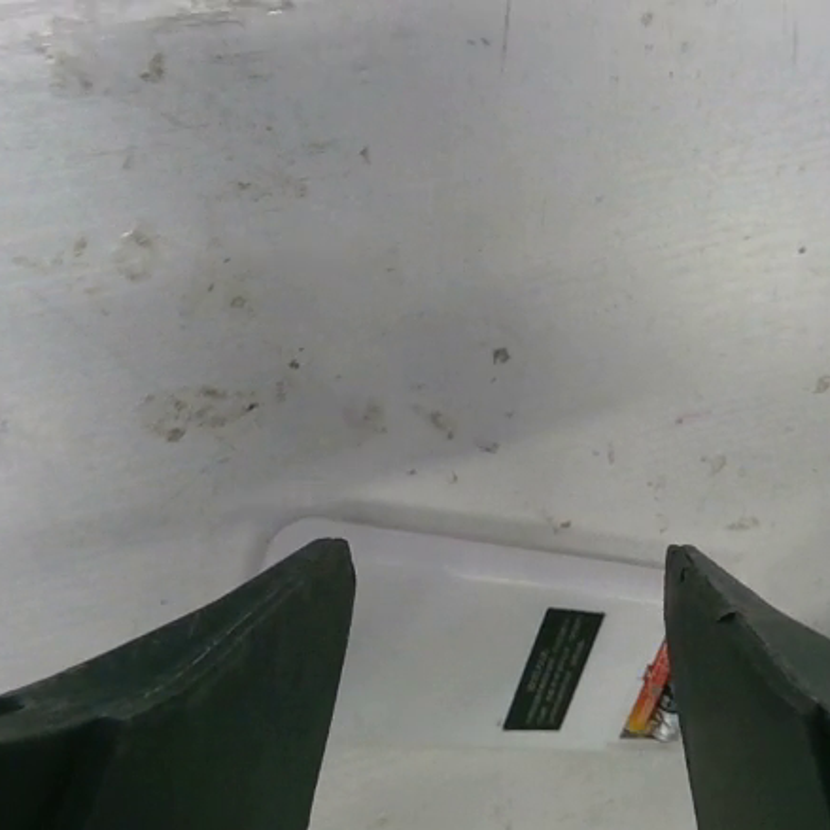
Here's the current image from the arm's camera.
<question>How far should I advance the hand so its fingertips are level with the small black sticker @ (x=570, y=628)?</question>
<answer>1.6 cm.</answer>
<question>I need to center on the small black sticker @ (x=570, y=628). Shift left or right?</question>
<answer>Right.</answer>
